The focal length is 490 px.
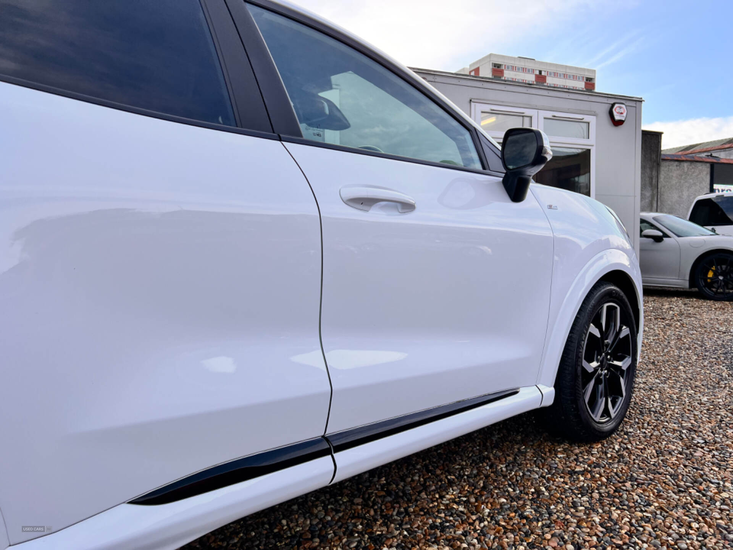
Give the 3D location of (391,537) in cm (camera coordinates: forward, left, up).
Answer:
(157, -8, -83)

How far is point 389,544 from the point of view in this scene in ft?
5.04

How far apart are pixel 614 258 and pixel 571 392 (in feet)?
2.13

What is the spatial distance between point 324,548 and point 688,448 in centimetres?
175

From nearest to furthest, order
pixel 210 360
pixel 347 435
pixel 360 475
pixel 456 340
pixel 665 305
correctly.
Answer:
pixel 210 360, pixel 347 435, pixel 456 340, pixel 360 475, pixel 665 305

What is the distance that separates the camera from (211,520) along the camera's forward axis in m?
1.02

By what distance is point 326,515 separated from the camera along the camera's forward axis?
1.69 m

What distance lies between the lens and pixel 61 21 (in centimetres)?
100

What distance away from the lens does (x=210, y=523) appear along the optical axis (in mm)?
1019

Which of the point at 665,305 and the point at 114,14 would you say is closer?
the point at 114,14

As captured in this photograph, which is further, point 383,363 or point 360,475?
point 360,475

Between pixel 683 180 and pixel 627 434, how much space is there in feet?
48.8

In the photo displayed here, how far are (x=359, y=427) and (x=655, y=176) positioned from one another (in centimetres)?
1536

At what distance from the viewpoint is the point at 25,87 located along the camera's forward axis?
900mm

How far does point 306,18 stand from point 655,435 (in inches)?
93.1

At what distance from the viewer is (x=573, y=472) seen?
1.98 m

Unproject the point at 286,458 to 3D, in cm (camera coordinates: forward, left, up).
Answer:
(114, 18, -42)

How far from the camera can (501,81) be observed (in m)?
7.09

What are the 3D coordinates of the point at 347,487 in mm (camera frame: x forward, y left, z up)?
(1867, 73, -804)

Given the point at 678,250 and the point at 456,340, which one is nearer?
the point at 456,340

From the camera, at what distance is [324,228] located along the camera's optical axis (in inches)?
46.8

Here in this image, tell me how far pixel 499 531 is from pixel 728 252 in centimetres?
750

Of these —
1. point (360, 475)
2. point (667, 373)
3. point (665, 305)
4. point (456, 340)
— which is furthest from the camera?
point (665, 305)
